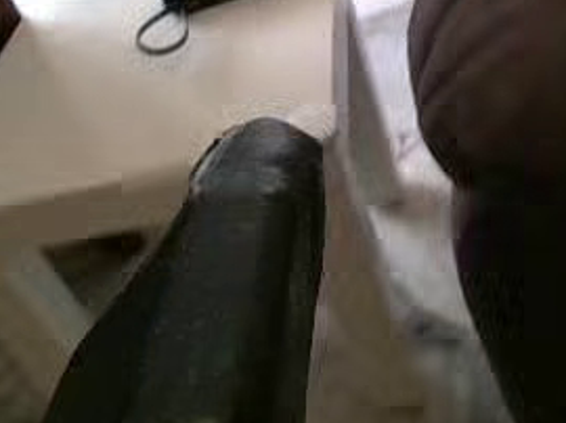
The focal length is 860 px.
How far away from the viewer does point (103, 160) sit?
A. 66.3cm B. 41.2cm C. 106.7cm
A.
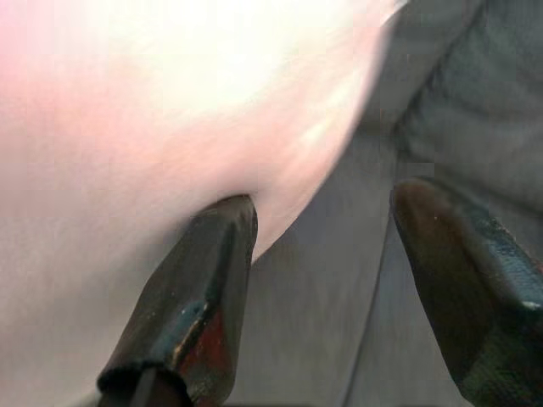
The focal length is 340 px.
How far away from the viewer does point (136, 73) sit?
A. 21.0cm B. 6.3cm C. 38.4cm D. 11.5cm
B.
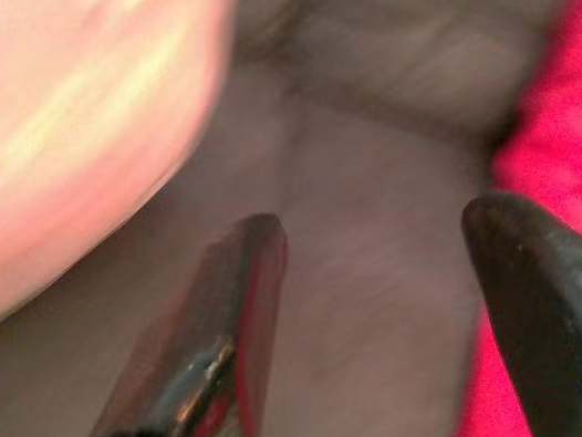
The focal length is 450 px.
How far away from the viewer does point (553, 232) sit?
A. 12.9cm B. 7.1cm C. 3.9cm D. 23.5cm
B.
